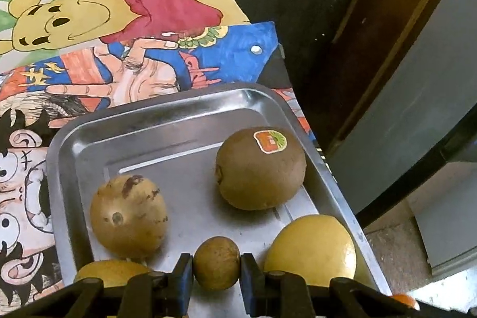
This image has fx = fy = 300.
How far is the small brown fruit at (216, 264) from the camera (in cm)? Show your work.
Real size ≈ 3.0 cm
Endpoints: (216, 236), (216, 292)
Size in the image = 292 − 236 = 56 px
Depth = focal length × real size / size in the image = 300 × 3.0 / 56 = 16.1 cm
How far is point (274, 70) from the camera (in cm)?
27.3
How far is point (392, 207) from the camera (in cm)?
71.3
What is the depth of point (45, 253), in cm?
17.6
